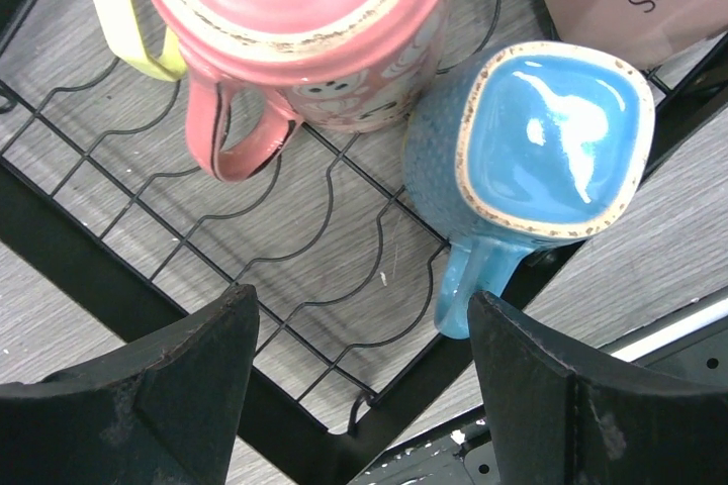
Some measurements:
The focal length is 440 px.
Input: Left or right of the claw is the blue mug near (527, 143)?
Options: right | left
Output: right
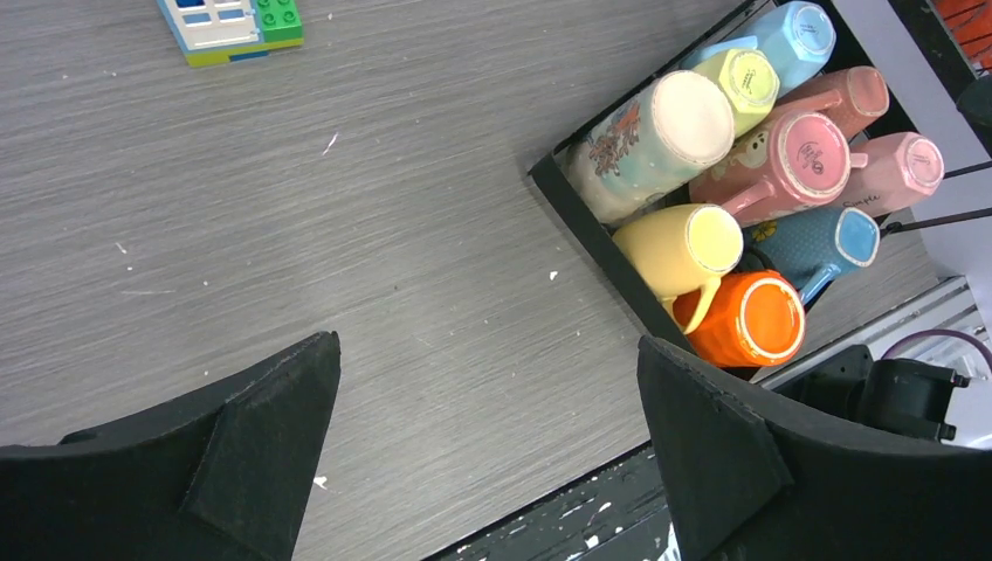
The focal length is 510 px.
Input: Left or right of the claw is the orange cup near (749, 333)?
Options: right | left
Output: right
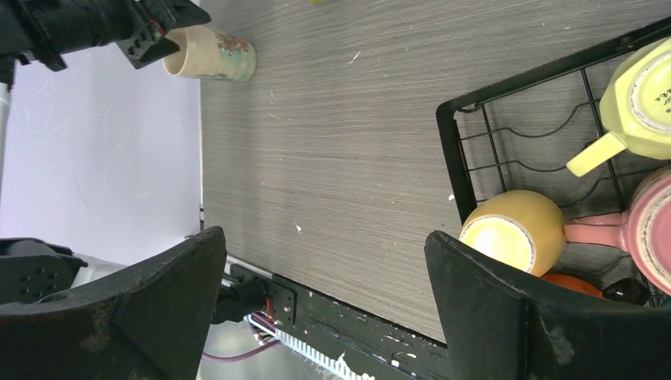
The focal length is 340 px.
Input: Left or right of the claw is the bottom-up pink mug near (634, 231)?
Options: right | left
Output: right
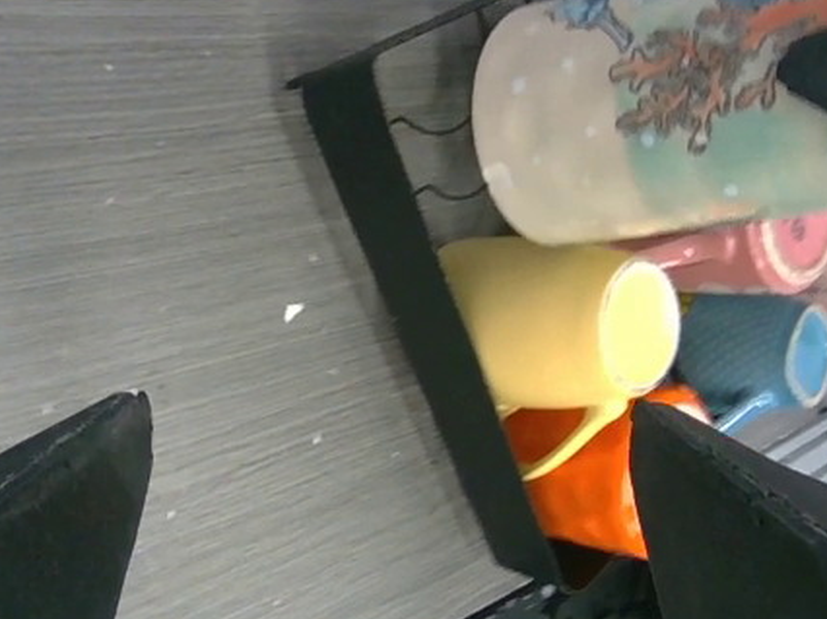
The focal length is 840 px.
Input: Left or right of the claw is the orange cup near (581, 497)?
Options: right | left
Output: right
